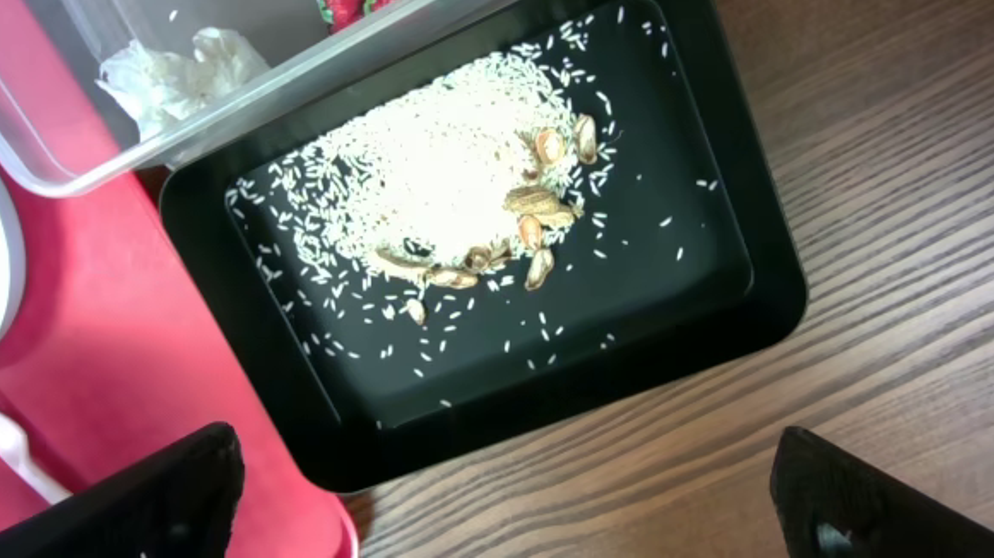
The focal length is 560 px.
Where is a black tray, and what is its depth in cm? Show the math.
Pixel: (704, 308)
Edges: (240, 362), (752, 123)
Span in pixels = √((752 - 240)² + (362 - 123)²) = 565 px
True span ≈ 27.3 cm
Distance = focal length · true span / span in pixels = 560 · 27.3 / 565 = 27.1 cm
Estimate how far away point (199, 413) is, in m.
0.331
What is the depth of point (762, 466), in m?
0.314
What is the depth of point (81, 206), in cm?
30.7
